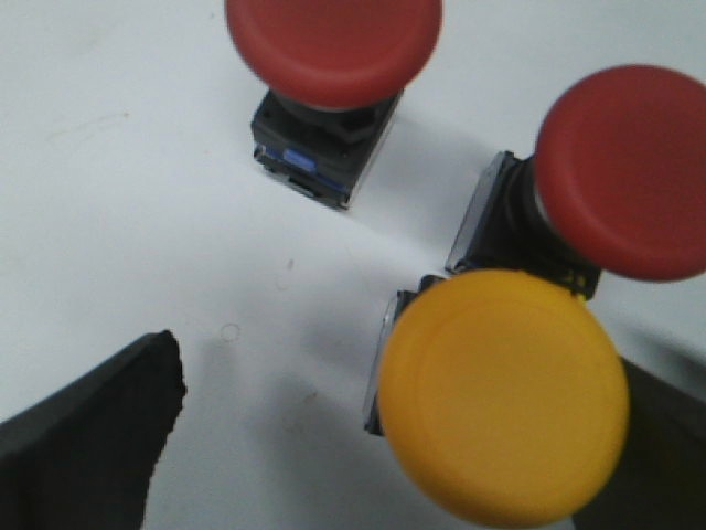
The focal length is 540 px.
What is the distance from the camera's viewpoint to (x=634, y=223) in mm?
89

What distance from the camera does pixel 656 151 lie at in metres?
0.09

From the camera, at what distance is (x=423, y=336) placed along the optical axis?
0.09 m

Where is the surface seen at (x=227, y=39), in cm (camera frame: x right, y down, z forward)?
(-4.0, -6.4, 17.2)

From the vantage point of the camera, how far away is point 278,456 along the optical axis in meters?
0.15

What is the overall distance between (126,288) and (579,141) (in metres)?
0.12

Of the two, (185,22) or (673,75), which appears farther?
(185,22)

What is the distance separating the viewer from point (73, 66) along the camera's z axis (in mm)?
167

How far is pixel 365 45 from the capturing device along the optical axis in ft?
0.30

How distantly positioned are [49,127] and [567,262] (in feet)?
0.49

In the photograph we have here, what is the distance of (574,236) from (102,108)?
0.14m

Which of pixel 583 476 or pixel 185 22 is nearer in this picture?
pixel 583 476

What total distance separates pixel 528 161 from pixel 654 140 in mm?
28

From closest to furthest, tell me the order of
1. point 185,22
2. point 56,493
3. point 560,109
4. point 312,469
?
1. point 56,493
2. point 560,109
3. point 312,469
4. point 185,22

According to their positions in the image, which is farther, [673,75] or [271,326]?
[271,326]

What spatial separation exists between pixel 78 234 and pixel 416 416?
4.75 inches

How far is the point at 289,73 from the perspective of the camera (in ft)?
0.30

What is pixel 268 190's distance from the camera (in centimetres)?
16.4

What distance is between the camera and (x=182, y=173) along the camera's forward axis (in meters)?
0.16

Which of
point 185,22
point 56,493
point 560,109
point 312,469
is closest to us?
point 56,493

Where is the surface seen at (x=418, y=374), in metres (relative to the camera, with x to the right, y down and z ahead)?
(0.010, 0.021, 0.083)

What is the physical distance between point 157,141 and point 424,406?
0.12 metres

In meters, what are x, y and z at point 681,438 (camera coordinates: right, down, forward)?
(0.043, 0.026, 0.072)
